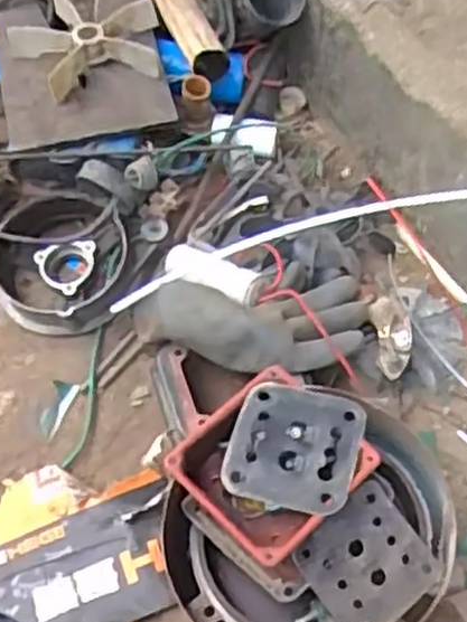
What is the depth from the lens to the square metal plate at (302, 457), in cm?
54.0
